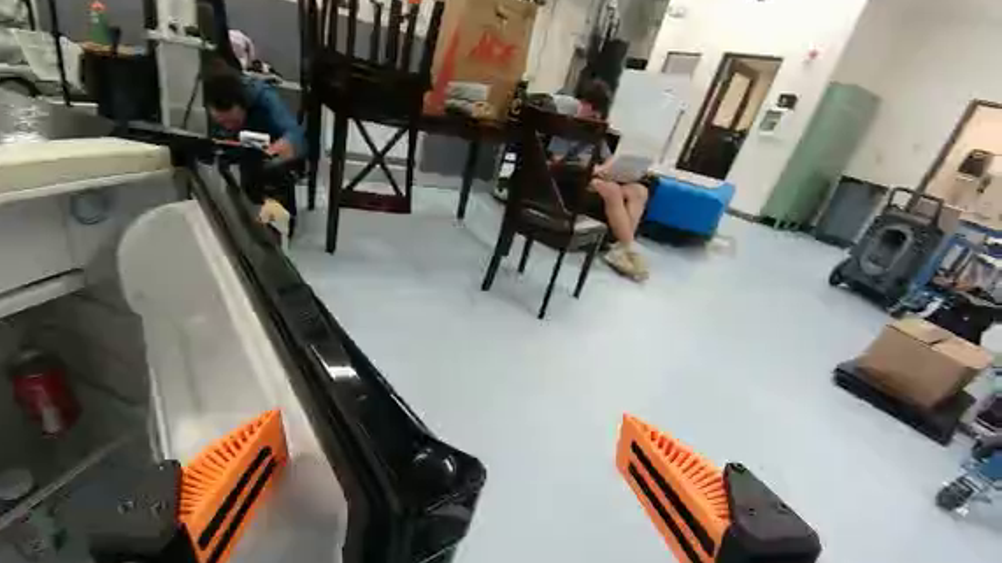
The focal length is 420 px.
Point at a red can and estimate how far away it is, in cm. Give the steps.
Location: (41, 386)
Edge pixels: (28, 351), (59, 435)
Size in pixels = √((59 - 28)² + (435 - 351)²) = 90 px
Actual size ≈ 12.0 cm
Distance from the camera = focal length × actual size / size in pixels = 420 × 12.0 / 90 = 56.0 cm
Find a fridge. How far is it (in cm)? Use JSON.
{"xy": [37, 232], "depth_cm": 40.4}
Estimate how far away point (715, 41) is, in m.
5.894
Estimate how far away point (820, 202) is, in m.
5.993
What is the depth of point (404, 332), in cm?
172.9
